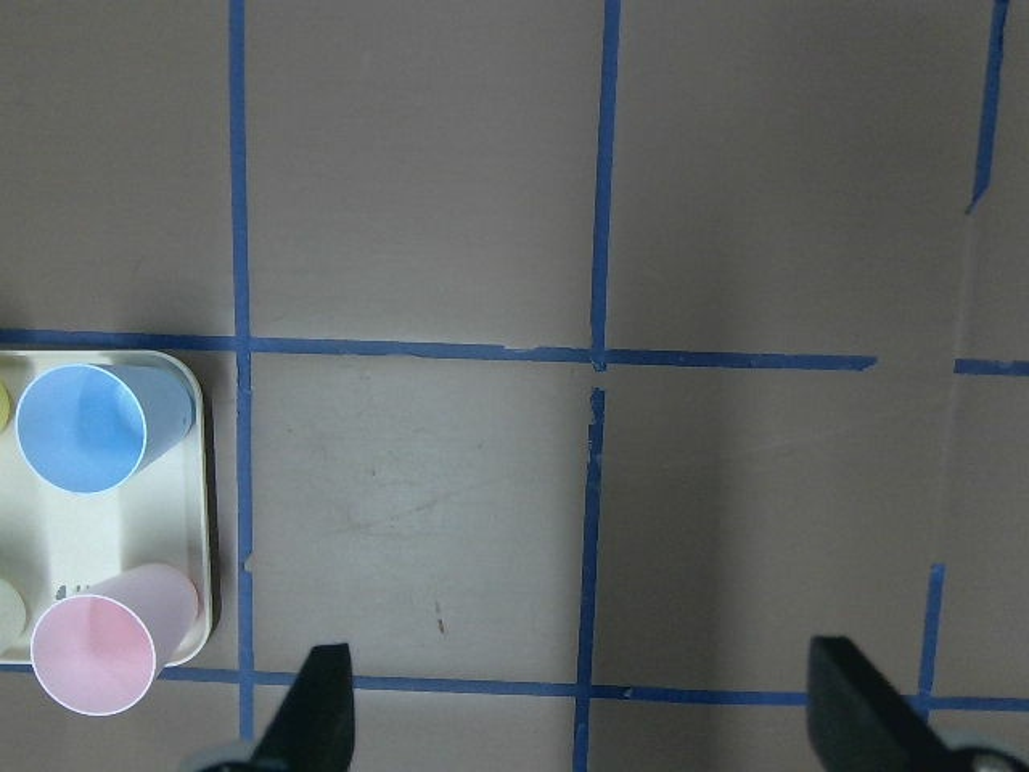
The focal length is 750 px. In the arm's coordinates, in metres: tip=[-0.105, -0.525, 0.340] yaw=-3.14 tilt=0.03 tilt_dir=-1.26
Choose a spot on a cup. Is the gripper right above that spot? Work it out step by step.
Cup: at (105, 642)
Spot straight below the gripper: (546, 431)
Error right in the picture: about -0.285 m
Error up in the picture: about -0.124 m
Picture right, in the arm's axes = (cos(yaw), sin(yaw)) = (cos(-3.14), sin(-3.14)) = (-1.000, -0.002)
Picture up, in the arm's axes = (-sin(yaw), cos(yaw)) = (0.002, -1.000)
Move = error right * picture right + error up * picture up = -0.285 * (-1.000, -0.002) + (-0.124) * (0.002, -1.000) = (0.285, 0.125) m
Target = tip + move = (-0.105, -0.525) + (0.285, 0.125) = (0.180, -0.400) m
Length of the move = sqrt(0.285^2 + 0.125^2) = 0.311 m
Lined up (within 0.02 m)? 0.311 >= 0.02, so no
